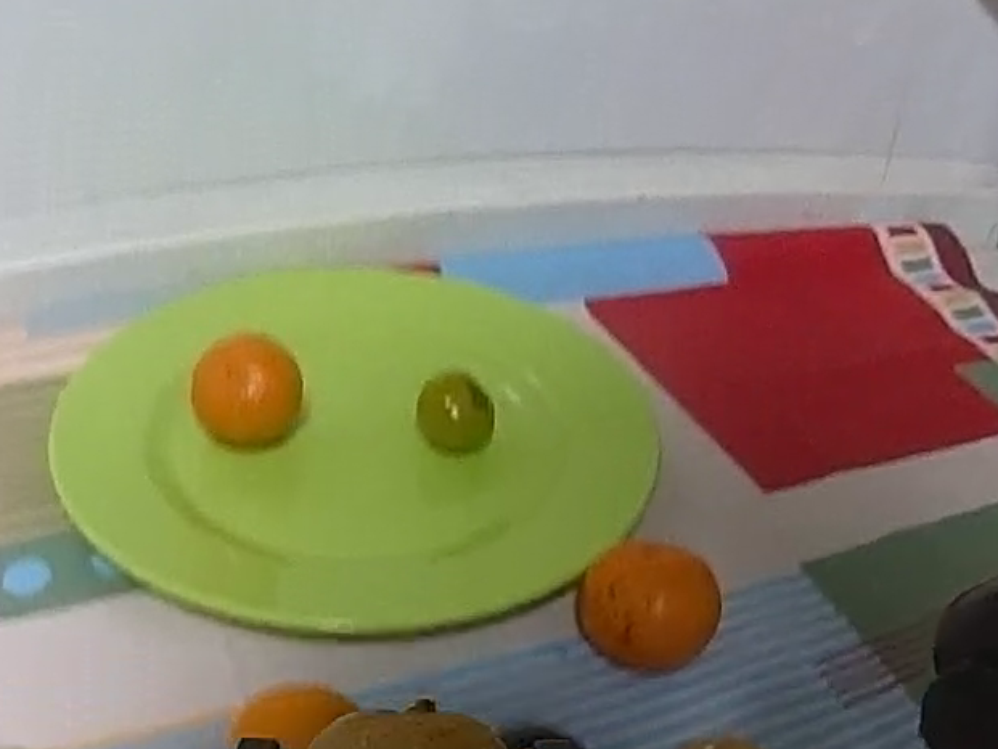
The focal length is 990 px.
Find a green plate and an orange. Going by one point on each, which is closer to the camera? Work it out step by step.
Green plate: at (347, 532), depth ≈ 32.7 cm
Orange: at (642, 605), depth ≈ 27.1 cm
Comparison: 27.1 < 32.7
Closer to the camera: orange
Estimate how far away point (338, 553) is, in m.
0.318
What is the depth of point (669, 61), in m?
0.452
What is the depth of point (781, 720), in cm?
27.6
